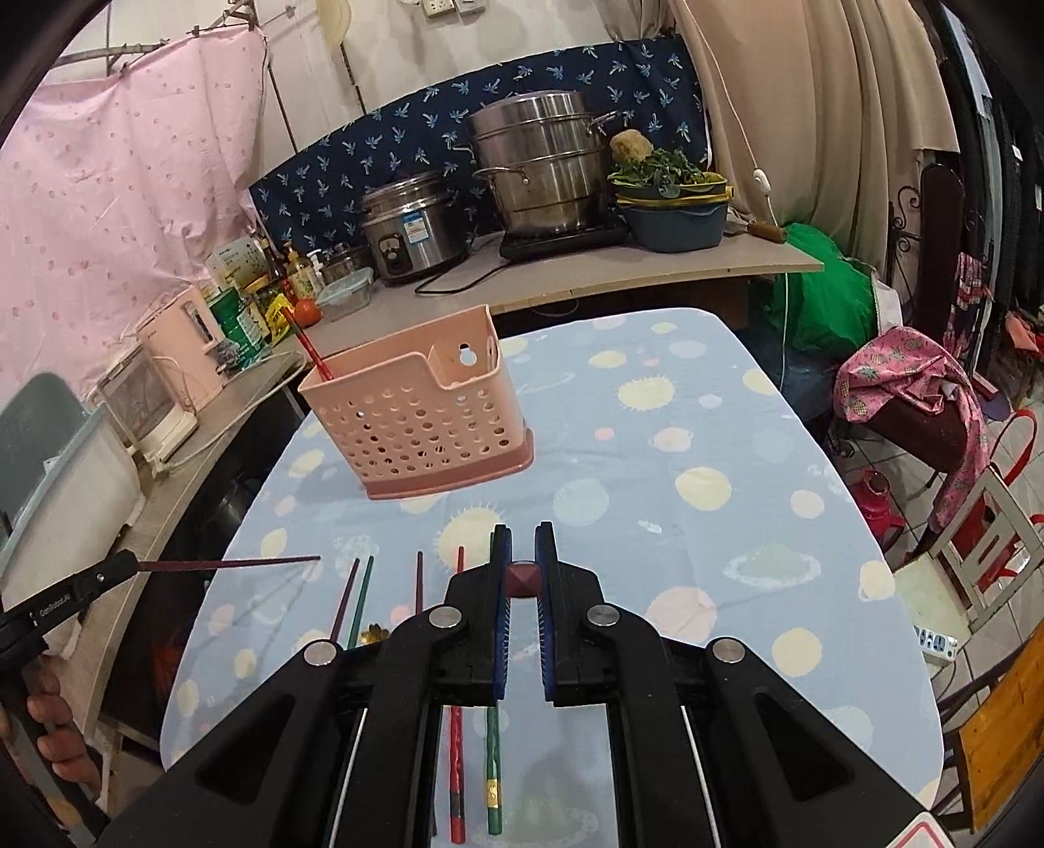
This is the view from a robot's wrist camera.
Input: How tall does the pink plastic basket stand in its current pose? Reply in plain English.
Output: It stands 0.144 metres high.
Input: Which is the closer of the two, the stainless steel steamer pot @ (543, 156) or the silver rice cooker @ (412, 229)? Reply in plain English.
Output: The stainless steel steamer pot is closer to the camera.
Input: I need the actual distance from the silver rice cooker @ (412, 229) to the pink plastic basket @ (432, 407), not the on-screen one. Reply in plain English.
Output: It comes to 0.712 metres.
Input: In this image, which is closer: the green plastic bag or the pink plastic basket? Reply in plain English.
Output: The pink plastic basket, by the look of it.
